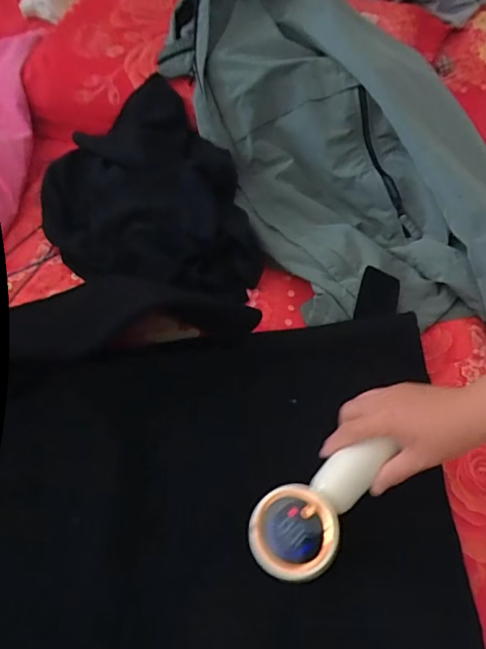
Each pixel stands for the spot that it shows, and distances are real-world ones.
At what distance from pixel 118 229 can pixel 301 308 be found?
0.257m

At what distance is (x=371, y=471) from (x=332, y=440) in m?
0.040

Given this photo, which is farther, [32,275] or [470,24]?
[470,24]

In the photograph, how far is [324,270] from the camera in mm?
599

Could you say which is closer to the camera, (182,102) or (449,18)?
(182,102)

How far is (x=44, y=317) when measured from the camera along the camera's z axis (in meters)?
0.569

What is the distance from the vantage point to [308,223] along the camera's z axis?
2.162ft

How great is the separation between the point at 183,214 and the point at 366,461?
1.193ft

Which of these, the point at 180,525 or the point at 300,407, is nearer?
the point at 180,525

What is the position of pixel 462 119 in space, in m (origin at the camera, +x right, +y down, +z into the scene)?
(0.299, -0.279, 0.659)

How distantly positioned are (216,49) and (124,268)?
347 millimetres

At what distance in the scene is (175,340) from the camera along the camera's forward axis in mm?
567

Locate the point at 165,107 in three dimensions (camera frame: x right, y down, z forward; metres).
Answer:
(-0.116, -0.325, 0.722)

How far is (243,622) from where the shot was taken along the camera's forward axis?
400 millimetres

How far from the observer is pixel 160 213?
606mm

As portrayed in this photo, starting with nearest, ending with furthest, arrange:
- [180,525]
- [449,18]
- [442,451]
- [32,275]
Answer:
[442,451]
[180,525]
[32,275]
[449,18]

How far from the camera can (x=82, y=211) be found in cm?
65.2

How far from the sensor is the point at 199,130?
0.713m

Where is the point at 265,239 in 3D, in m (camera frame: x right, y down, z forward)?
(0.030, -0.113, 0.639)

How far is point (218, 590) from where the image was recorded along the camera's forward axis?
0.419 m

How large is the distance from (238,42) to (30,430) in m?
0.578

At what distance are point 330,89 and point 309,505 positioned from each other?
0.540 metres

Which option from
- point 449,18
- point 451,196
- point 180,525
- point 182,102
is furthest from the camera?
point 449,18
